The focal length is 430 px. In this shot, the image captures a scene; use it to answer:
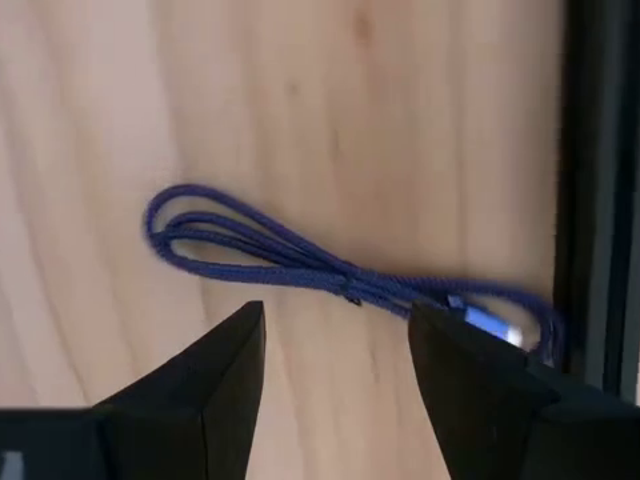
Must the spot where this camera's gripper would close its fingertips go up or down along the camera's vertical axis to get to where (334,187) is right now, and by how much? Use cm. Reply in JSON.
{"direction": "up", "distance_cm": 3.9}

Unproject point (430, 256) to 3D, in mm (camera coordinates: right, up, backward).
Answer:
(42, -6, -167)

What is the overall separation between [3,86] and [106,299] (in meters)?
0.08

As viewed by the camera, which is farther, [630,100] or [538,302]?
[538,302]

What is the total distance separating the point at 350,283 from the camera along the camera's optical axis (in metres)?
0.16

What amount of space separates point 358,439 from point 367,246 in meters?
0.09

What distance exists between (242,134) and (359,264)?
65 millimetres

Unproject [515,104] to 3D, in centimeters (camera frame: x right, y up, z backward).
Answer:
(6.9, 4.8, -15.6)

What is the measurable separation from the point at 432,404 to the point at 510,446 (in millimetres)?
27

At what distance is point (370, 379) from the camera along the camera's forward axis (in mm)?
177

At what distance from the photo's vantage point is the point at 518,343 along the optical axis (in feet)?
0.57

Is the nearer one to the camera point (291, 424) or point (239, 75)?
point (239, 75)

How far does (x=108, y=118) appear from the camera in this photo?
0.14 metres

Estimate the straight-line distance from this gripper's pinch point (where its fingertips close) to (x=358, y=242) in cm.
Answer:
5.8

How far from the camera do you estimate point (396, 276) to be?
0.538ft

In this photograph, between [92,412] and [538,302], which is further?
[538,302]

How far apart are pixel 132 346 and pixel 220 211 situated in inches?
2.53

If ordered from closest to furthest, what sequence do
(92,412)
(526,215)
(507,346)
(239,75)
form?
(92,412)
(507,346)
(239,75)
(526,215)

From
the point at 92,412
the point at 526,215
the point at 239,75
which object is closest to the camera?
the point at 92,412

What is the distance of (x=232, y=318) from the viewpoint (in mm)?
92

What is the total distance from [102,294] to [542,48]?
0.18 meters

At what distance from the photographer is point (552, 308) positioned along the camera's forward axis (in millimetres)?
174

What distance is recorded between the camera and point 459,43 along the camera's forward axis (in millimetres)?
150

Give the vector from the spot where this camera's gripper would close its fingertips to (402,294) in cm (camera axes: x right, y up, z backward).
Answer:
(2.4, 0.0, -5.1)

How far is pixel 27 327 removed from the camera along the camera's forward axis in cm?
15.9

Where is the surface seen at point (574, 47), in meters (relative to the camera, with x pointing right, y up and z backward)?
(0.088, 0.067, -0.153)

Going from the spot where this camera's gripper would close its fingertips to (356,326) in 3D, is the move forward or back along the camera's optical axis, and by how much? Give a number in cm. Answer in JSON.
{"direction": "forward", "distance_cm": 6.2}
